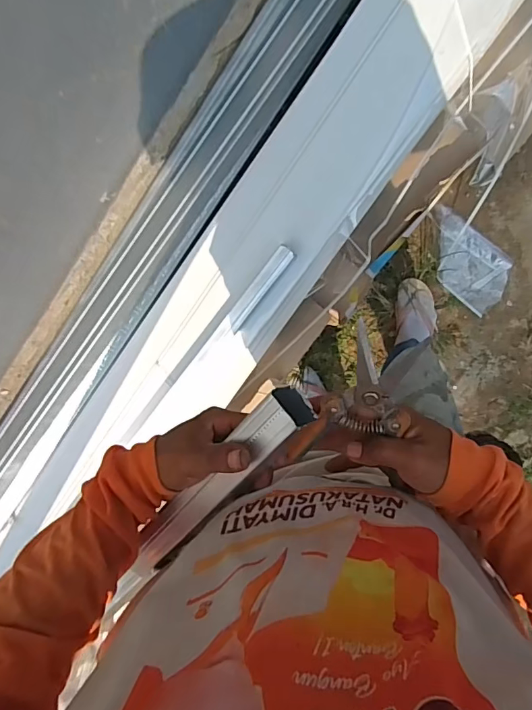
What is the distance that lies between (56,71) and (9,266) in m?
0.32

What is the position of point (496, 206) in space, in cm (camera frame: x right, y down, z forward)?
(57.7, -36.3, 108.8)

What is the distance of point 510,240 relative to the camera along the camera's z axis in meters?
1.10

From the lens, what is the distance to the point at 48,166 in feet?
2.48

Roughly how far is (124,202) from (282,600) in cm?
89.7

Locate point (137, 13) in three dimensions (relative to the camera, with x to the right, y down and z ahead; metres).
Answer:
(-0.170, -0.473, 0.701)

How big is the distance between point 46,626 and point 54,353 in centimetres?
78.4

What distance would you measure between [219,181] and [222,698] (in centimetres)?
87.3

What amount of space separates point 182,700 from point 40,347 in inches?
37.67

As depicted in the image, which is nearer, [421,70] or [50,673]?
[50,673]

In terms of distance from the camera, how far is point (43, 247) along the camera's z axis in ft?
2.87

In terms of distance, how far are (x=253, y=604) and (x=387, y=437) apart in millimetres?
155

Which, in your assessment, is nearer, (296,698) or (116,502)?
(296,698)

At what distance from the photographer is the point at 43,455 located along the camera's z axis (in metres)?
1.07

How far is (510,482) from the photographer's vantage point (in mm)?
321

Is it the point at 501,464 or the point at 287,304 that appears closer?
the point at 501,464

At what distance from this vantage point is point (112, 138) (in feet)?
2.73

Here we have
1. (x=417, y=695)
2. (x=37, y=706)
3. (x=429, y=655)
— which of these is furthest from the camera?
(x=37, y=706)

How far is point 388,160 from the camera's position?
842mm

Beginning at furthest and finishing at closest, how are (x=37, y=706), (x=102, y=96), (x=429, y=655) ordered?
(x=102, y=96), (x=37, y=706), (x=429, y=655)

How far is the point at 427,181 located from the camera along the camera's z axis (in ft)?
3.13

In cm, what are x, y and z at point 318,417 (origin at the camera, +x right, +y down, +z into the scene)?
(4.5, 5.0, 35.7)

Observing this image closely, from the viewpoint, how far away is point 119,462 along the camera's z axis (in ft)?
1.28
